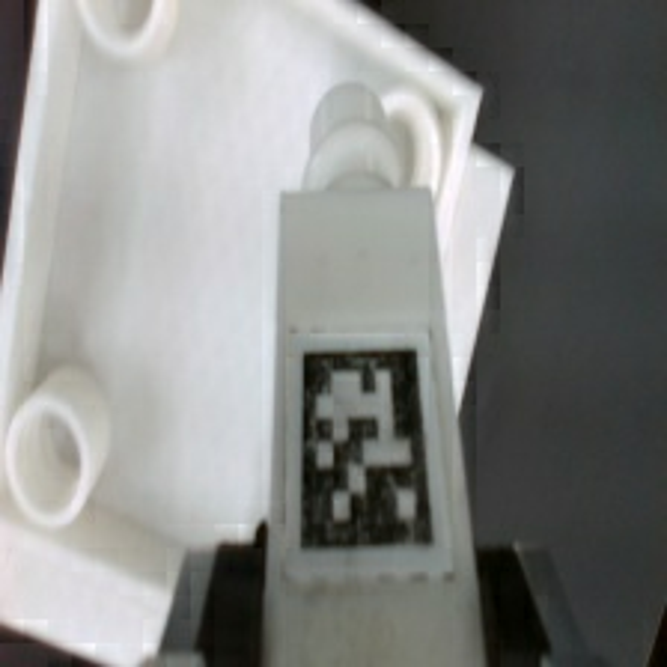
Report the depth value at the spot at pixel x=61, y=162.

0.199 m

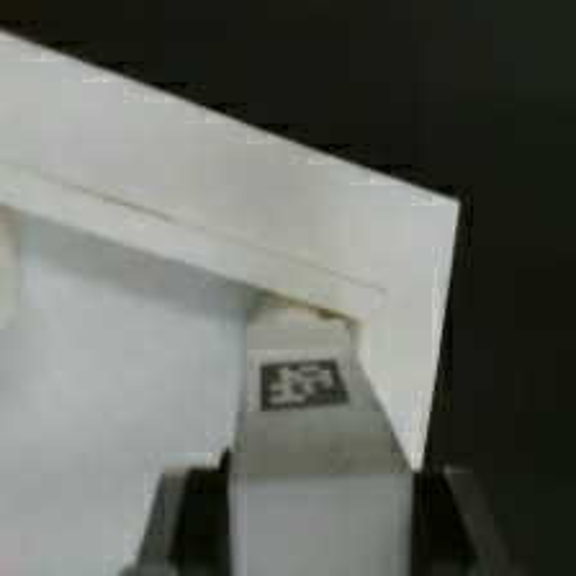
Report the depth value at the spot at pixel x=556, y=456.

0.177 m

